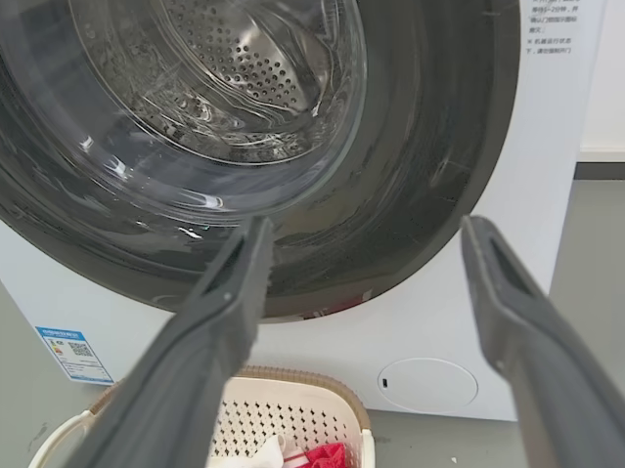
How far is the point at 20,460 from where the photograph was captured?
2.242ft

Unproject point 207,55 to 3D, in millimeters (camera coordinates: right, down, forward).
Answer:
(-91, -155, 416)

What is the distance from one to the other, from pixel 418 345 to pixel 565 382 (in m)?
0.469

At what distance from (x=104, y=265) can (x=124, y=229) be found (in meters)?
0.048

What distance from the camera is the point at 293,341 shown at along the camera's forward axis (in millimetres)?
559

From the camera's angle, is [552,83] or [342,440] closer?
[552,83]

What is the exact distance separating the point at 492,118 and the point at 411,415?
0.469 metres

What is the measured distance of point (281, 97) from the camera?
42.0 cm

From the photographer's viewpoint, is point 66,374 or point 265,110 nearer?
point 265,110

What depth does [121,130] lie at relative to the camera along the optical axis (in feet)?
1.509

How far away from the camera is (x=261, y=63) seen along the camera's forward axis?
408 millimetres

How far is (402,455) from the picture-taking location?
601 millimetres

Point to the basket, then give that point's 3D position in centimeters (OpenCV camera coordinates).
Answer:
(301, 424), at (-1.2, 21.9, 57.1)

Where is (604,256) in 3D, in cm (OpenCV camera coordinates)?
(51.2, 4.1, 80.5)

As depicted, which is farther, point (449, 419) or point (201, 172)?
point (449, 419)

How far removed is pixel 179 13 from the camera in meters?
0.398

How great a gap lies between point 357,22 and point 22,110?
305 millimetres

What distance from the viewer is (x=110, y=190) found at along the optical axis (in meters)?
0.464
